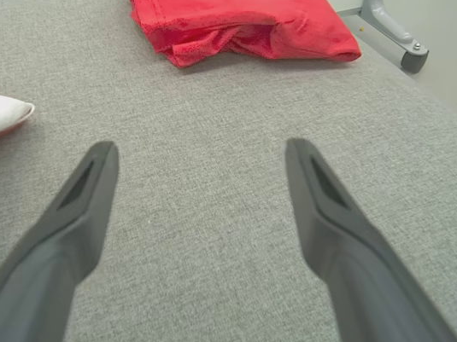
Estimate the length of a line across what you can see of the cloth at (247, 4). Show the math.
Physical size ≈ 14.9 cm
Endpoints: (133, 9), (327, 2)
Size in pixels = sqrt((327 - 133)^2 + (9 - 2)^2) = 194 px
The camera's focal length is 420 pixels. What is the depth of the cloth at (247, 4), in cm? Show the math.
Depth = focal length * physical size / size in pixels = 420 * 14.9 / 194 = 32.3 cm
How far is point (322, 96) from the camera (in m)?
0.289
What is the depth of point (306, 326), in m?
0.173
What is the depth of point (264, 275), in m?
0.191
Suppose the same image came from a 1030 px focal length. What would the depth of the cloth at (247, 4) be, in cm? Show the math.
Depth = focal length * physical size / size in pixels = 1030 * 14.9 / 194 = 79.1 cm
